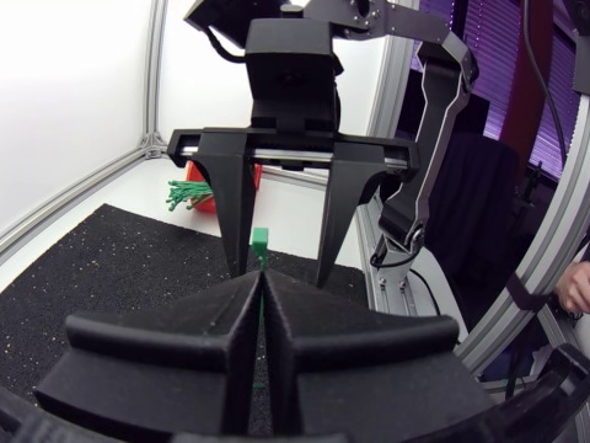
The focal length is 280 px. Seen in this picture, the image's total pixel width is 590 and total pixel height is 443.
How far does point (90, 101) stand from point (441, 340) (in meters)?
0.779

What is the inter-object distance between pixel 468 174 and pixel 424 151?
70.9 centimetres

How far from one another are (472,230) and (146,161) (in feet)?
4.202

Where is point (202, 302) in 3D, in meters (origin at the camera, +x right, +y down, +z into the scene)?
(-0.021, 0.019, 0.061)

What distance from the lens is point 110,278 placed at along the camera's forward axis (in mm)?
373

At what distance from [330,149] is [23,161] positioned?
2.002ft

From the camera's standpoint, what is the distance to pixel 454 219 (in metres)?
1.045

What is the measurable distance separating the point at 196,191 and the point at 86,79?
16.51 inches

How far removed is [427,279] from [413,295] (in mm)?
85

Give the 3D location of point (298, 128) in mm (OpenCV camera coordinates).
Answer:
(2, -51, 147)

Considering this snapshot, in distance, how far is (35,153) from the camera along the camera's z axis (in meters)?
0.385

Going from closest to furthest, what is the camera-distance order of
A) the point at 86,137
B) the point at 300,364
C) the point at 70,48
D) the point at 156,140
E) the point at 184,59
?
the point at 300,364 → the point at 70,48 → the point at 86,137 → the point at 184,59 → the point at 156,140

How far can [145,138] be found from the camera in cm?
80.0

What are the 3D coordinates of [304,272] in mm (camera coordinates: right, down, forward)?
(18, 92, 499)

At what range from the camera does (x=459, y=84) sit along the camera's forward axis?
0.330 metres

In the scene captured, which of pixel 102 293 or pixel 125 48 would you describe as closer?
pixel 102 293

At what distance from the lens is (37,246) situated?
0.375m

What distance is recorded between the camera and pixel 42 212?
0.413 meters

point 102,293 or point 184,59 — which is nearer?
point 102,293

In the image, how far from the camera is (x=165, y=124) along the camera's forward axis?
81.8 cm

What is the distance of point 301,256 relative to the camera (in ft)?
1.823

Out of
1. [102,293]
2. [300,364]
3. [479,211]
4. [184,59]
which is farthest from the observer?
[479,211]

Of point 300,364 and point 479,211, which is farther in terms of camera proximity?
point 479,211
